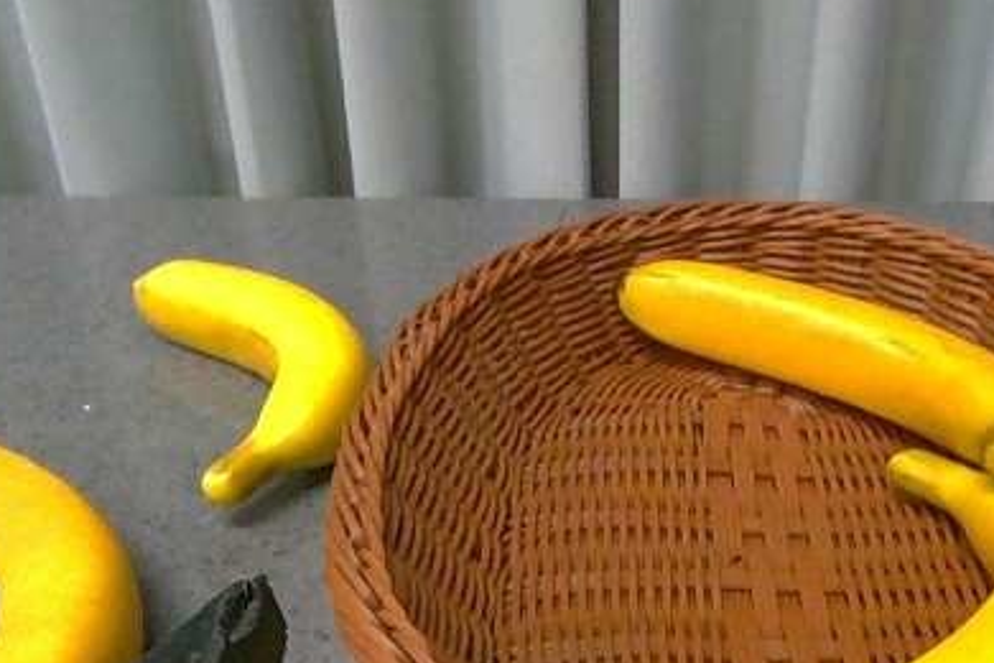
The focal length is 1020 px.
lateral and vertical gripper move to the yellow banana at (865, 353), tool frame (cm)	right by 9.7 and down by 11.1
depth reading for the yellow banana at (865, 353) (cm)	37.7
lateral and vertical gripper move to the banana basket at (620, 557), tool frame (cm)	right by 0.5 and down by 14.6
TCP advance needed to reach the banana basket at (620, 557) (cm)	18.0
